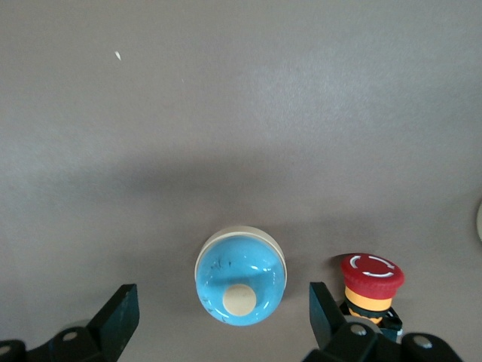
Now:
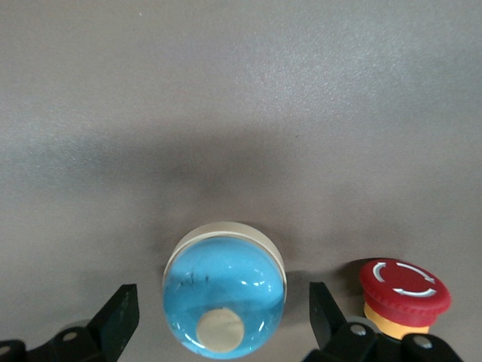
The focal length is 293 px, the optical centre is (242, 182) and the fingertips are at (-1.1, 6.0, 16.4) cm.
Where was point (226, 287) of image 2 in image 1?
[243, 271]
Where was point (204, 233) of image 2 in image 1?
[225, 233]
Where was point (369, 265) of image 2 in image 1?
[347, 258]
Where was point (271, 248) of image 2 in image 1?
[274, 245]
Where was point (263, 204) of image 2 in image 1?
[268, 212]
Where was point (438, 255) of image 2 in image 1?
[400, 250]
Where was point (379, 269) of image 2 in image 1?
[354, 260]
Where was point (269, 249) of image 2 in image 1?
[273, 245]
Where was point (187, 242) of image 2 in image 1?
[213, 240]
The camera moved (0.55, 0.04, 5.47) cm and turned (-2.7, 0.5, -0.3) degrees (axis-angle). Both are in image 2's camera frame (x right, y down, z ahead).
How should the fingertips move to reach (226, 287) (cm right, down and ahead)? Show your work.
In image 1: (243, 271)
Lens distortion: small
Without the rotation = (243, 271) rotated by (2.7, -0.5, 0.3) degrees = (240, 256)
Disparity in y = 256 − 287 = -31 px
Pixels from centre = 256 − 182 = 74 px
Depth = (focal length × move down − pixels from centre × move ahead) ÷ disparity = (293 × 0.04 − 74 × 5.47) ÷ (-31) = (11.72 − 404.78) ÷ (-31) = -393.06 ÷ (-31) = 12.7 cm
Right of the camera = (x − centre x) × depth ÷ focal length = (226 − 242) × 12.7 ÷ 293 = -0.7 cm
Down from the camera = (y − centre y) × depth ÷ focal length = (287 − 182) × 12.7 ÷ 293 = 4.6 cm
Offset = (right, down, depth) − fingertips = (-0.7, 4.6, 12.7) − (-1.1, 6.0, 16.4) = (0.4, -1.4, -3.7) cm
Between the fingers? maybe
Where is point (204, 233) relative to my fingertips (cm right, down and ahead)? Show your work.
In image 1: (225, 233)
Lens distortion: small
Without the rotation = (225, 233) rotated by (2.7, -0.5, 0.3) degrees = (222, 219)
Disparity in x = 222 − 204 = 18 px
Pixels from centre = 222 − 242 = -20 px
Depth = (focal length × move right − pixels from centre × move ahead) ÷ disparity = (293 × 0.55 − (-20) × 5.47) ÷ 18 = (161.15 − (-109.4)) ÷ 18 = 270.55 ÷ 18 = 15.0 cm
Right of the camera = (x − centre x) × depth ÷ focal length = (204 − 242) × 15.0 ÷ 293 = -1.9 cm
Down from the camera = (y − centre y) × depth ÷ focal length = (233 − 182) × 15.0 ÷ 293 = 2.6 cm
Offset = (right, down, depth) − fingertips = (-1.9, 2.6, 15.0) − (-1.1, 6.0, 16.4) = (-0.8, -3.4, -1.4) cm
Between the fingers? no
